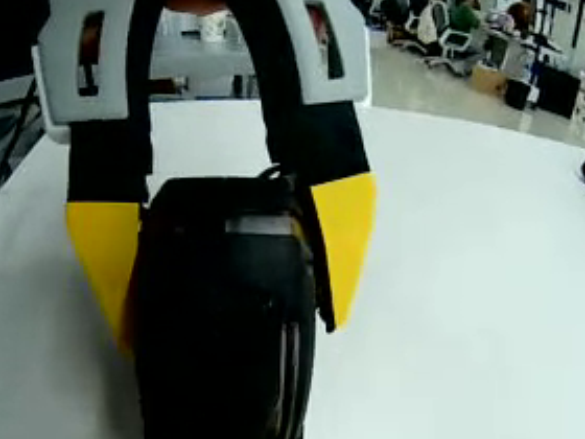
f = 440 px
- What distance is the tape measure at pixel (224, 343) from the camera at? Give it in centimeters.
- approx. 9.5 cm
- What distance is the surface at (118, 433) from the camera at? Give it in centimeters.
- approx. 13.2 cm
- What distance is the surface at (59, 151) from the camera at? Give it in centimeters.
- approx. 33.1 cm
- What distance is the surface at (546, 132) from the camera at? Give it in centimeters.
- approx. 328.4 cm
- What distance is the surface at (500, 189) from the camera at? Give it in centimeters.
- approx. 35.5 cm
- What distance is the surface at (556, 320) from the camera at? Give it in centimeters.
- approx. 21.9 cm
